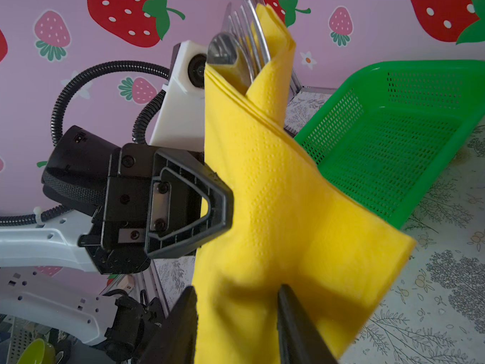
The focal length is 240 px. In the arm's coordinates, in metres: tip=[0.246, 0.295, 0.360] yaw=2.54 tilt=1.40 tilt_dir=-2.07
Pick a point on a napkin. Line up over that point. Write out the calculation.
Napkin: at (269, 196)
Going straight down, the gripper lands at: (235, 301)
Error right in the image ≈ 0.028 m
Error up in the image ≈ 0.021 m
Image right, in the arm's axes = (cos(yaw), sin(yaw)) = (cos(2.54), sin(2.54)) = (-0.824, 0.566)
Image up, in the arm's axes = (-sin(yaw), cos(yaw)) = (-0.566, -0.824)
Move = error right × image right + error up × image up = 0.028 × (-0.824, 0.566) + 0.021 × (-0.566, -0.824) = (-0.035, -0.001) m
Target = tip + move = (0.246, 0.295) + (-0.035, -0.001) = (0.211, 0.294) m
Length of the move = √((-0.035)² + (-0.001)²) = 0.035 m
Lined up already (within 0.02 m)? 0.035 ≥ 0.02, so no
